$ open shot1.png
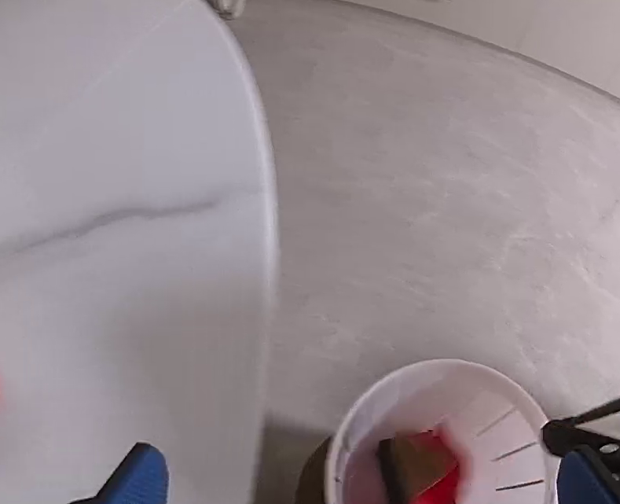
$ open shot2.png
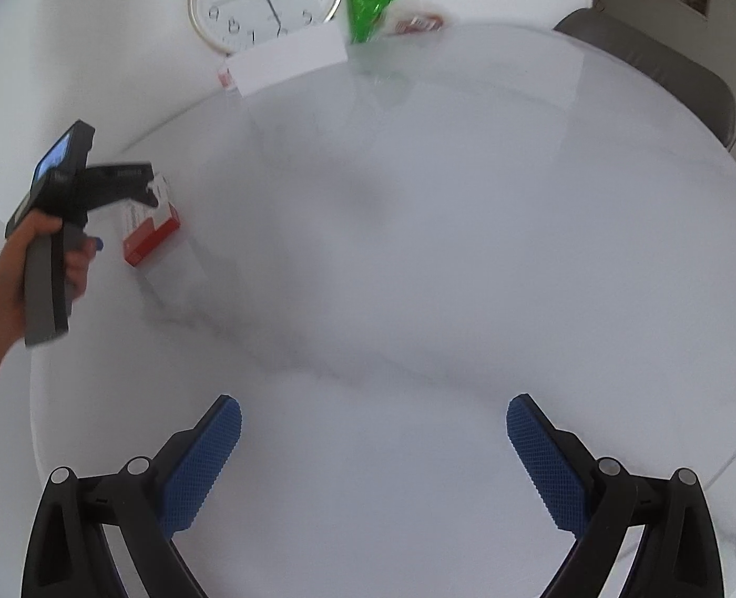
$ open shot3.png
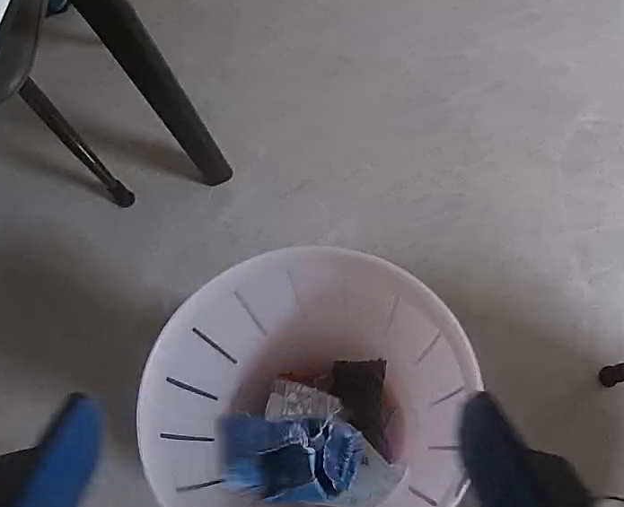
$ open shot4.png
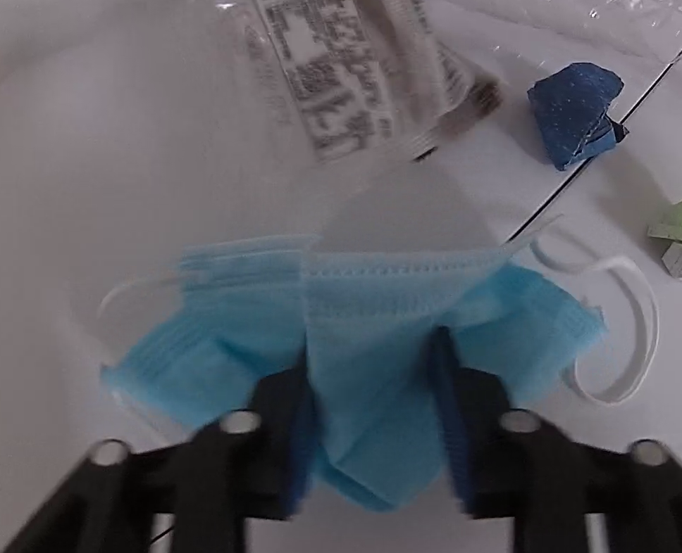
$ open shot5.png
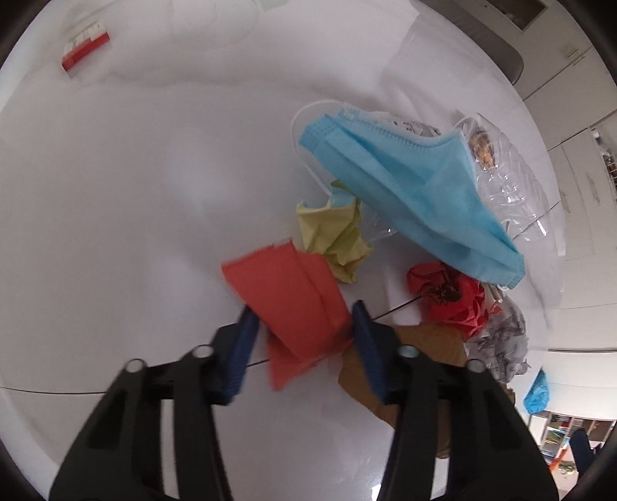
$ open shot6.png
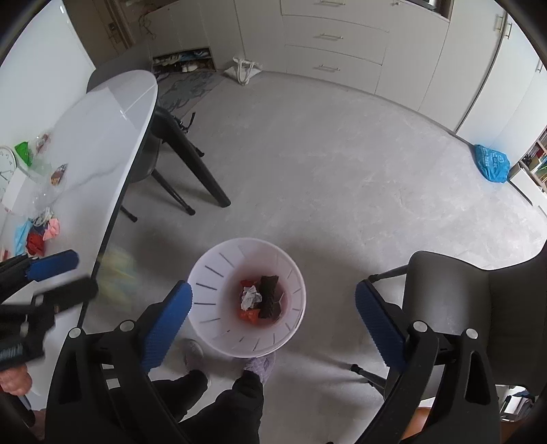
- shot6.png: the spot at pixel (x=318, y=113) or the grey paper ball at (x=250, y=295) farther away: the spot at pixel (x=318, y=113)
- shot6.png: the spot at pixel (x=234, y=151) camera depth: 1.23 m
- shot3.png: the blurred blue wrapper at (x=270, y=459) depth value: 0.49 m
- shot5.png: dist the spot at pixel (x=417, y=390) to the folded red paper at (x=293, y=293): 0.07 m
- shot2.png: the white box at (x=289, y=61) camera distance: 0.41 m
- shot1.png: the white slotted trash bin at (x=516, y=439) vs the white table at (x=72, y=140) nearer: the white table
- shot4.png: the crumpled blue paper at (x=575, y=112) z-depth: 0.13 m
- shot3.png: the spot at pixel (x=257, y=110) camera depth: 1.12 m
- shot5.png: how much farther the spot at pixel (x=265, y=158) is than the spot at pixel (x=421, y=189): 0.05 m
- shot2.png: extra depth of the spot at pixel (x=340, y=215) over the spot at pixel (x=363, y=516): 0.10 m
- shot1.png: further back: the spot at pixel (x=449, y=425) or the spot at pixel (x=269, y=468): the spot at pixel (x=269, y=468)
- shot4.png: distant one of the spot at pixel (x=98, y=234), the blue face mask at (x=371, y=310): the spot at pixel (x=98, y=234)
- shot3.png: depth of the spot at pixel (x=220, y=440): 0.50 m
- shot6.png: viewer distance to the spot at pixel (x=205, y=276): 0.47 m
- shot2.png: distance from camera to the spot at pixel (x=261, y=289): 0.26 m
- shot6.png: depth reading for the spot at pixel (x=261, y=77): 1.58 m
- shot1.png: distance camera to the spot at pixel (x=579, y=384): 1.02 m
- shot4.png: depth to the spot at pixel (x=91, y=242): 0.14 m
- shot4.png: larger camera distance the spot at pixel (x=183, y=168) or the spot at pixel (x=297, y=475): the spot at pixel (x=183, y=168)
